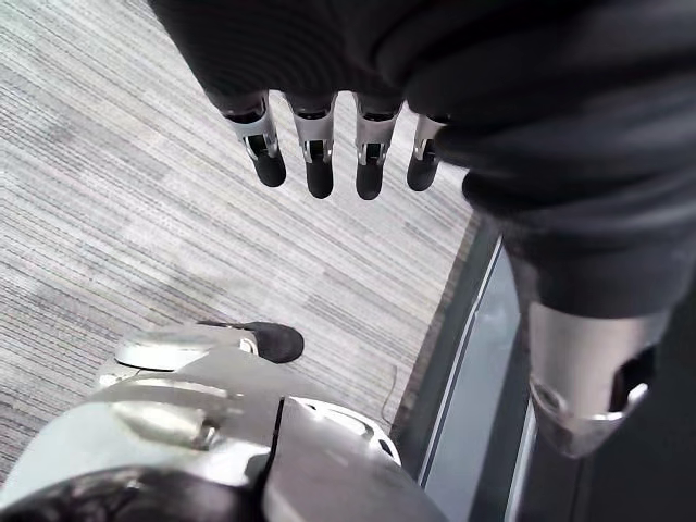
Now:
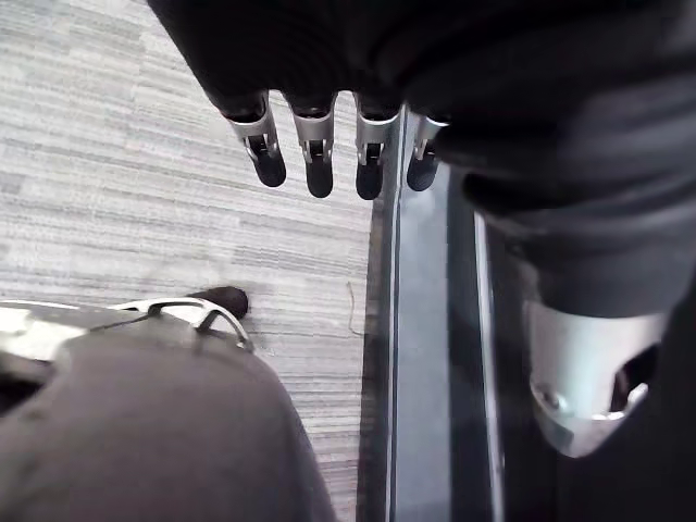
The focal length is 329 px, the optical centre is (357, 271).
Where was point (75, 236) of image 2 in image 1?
[188, 234]
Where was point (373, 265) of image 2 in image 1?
[423, 358]
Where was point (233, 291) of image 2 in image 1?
[292, 333]
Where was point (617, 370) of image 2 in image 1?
on the gripper
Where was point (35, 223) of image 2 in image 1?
[162, 210]
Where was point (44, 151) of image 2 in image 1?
[196, 155]
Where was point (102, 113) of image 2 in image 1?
hidden
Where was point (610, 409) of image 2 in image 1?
on the gripper
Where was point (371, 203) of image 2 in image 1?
[439, 299]
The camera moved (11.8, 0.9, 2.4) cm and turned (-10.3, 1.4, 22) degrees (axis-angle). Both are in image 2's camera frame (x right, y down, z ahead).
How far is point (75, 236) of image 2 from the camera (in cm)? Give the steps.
Same point in image 1: (188, 234)
Lens distortion: small
Corrected for the turn = (188, 234) rotated by (10.3, -1.4, -22) degrees = (162, 244)
Parallax in x = 162 - 75 = 87 px
Pixels from centre = 162 - 357 = -195 px
Depth = (focal length · move right - pixels from centre · move ahead) / parallax = (329 · 11.8 - (-195) · 2.4) / 87 = (3882.2 - (-468)) / 87 = 4350.2 / 87 = 50.0 cm
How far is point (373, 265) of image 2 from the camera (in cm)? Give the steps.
Same point in image 1: (423, 358)
Lens distortion: small
Corrected for the turn = (423, 358) rotated by (10.3, -1.4, -22) degrees = (429, 270)
Parallax in x = 429 - 373 = 56 px
Pixels from centre = 429 - 357 = 72 px
Depth = (focal length · move right - pixels from centre · move ahead) / parallax = (329 · 11.8 - 72 · 2.4) / 56 = (3882.2 - 172.8) / 56 = 3709.4 / 56 = 66.2 cm
